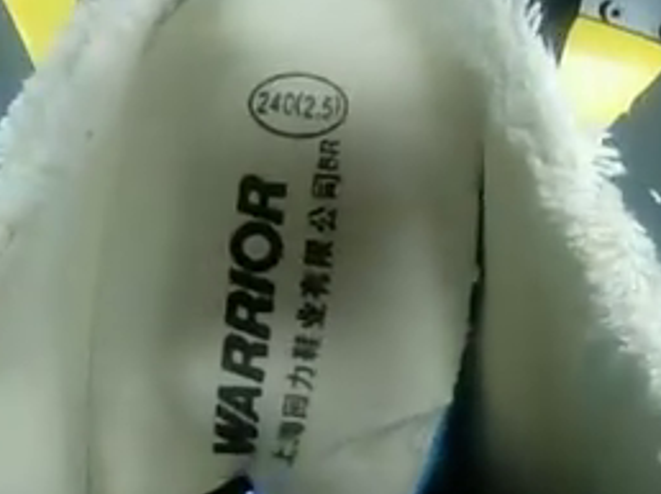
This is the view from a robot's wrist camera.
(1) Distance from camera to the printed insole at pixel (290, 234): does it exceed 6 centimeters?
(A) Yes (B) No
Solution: A
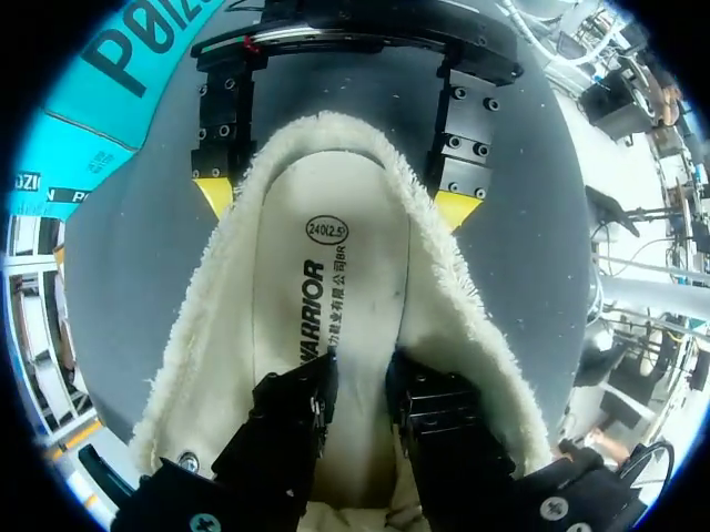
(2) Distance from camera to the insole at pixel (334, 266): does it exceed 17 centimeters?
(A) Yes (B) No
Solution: B
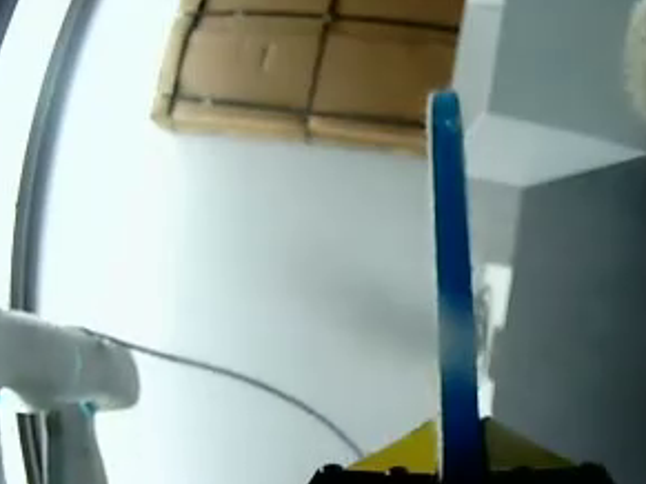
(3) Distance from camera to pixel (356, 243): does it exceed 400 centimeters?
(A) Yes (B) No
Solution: B
